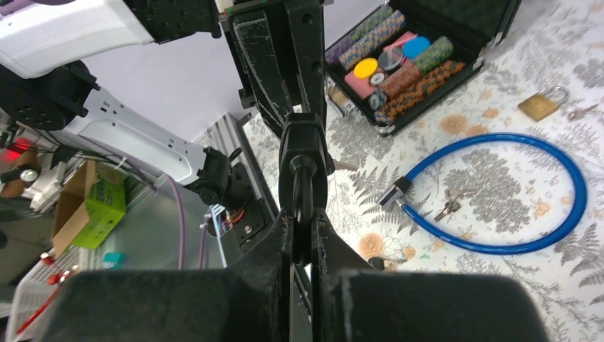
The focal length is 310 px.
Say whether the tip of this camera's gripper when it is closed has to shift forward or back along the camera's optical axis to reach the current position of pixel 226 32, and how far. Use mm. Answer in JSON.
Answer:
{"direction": "forward", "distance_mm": 61}

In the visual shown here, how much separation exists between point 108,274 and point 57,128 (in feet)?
1.563

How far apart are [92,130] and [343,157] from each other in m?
0.400

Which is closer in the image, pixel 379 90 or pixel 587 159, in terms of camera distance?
pixel 587 159

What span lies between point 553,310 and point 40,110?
25.16 inches

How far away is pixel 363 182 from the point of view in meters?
0.534

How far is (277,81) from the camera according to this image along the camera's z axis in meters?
0.214

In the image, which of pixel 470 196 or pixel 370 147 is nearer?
pixel 470 196

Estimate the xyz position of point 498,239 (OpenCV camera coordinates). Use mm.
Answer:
(248, 82, 390)

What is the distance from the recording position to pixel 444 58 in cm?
53.0

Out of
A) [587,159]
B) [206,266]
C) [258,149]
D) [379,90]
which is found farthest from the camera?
[258,149]

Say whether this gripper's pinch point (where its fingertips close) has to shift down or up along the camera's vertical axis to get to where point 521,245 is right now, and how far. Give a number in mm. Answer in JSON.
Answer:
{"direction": "down", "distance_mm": 68}

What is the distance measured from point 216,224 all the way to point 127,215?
387 mm

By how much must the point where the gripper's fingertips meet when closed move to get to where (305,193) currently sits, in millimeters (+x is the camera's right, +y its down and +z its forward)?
(1, -10, -15)

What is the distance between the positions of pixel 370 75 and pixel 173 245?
58.0 centimetres

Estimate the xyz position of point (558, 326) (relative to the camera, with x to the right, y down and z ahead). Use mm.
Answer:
(271, 163, 326)

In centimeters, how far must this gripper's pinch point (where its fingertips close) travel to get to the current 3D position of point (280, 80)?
10.7

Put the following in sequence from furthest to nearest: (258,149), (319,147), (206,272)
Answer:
(258,149)
(319,147)
(206,272)

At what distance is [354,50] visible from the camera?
2.104 ft

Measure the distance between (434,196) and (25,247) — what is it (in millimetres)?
3012

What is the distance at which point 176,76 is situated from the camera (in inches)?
29.32

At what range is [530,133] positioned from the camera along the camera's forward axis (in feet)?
1.412

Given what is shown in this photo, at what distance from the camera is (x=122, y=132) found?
1.444 ft

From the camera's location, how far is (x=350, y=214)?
1.700ft

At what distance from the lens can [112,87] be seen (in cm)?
70.5

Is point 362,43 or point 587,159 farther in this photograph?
point 362,43

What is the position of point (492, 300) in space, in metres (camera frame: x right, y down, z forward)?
(0.020, 0.013, 0.032)
